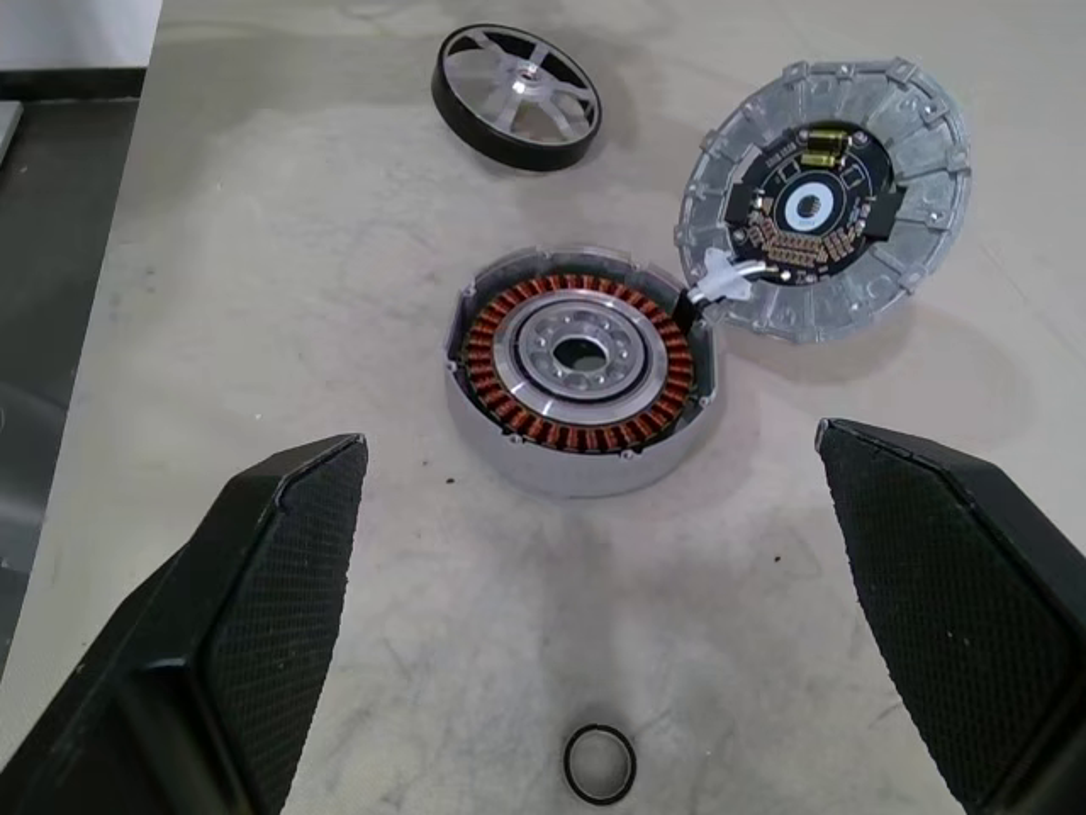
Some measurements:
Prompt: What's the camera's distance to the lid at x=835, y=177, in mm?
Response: ~209 mm

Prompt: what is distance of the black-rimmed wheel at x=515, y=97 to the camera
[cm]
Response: ~31.5 cm

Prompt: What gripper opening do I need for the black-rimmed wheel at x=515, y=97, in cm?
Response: ~8.3 cm

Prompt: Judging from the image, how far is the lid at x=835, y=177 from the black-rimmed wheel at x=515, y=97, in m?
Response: ~0.167 m

